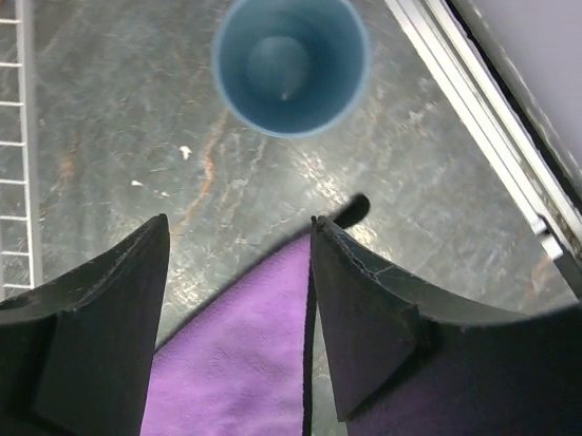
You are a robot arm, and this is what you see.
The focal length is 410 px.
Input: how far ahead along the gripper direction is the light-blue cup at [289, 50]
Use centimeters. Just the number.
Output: 18.5
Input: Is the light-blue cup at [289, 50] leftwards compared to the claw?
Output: Nope
